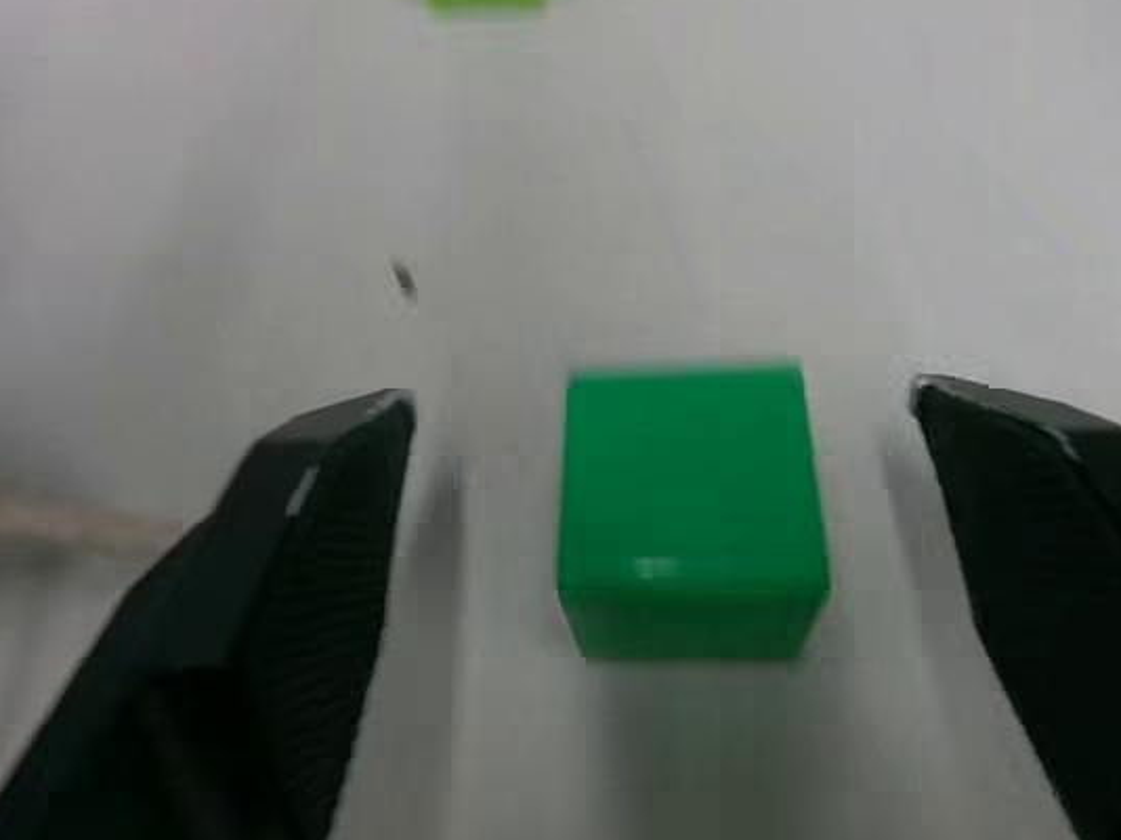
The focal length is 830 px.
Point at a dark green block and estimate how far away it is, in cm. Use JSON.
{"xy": [691, 509], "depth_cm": 9.0}
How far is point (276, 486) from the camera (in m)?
0.069
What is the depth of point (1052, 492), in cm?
7.4
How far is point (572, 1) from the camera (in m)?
0.208
